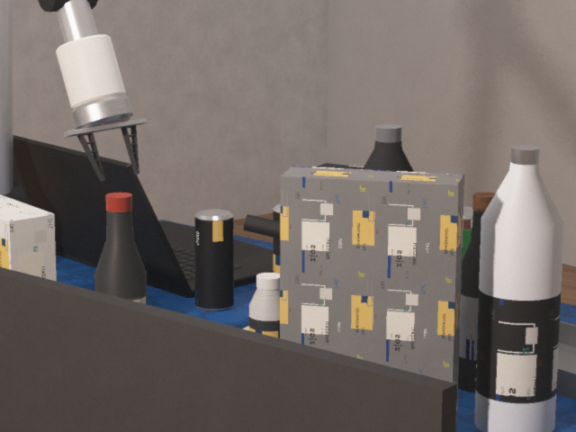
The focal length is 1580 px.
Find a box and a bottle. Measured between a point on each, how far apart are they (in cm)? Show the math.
Box: pixel (373, 265), depth ≈ 165.1 cm
Bottle: pixel (519, 302), depth ≈ 166.5 cm
Gap across the image ≈ 16.0 cm
Depth gap = 166.5 - 165.1 = 1.4 cm
Total distance = √(gap across the image² + depth gap²) = √(16.0² + 1.4²) = 16.1 cm
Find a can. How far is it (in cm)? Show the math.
Location: (214, 260)
Edge pixels: (214, 209), (214, 311)
Apparent span = 311 - 209 = 102 px
Actual span ≈ 14.0 cm
Distance = focal length × actual span / apparent span = 1580 × 14.0 / 102 = 216.9 cm
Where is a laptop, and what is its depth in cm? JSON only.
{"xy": [85, 214], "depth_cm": 228.6}
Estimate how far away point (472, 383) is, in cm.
184.0
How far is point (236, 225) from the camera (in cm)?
545.6
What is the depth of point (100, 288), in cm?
181.0
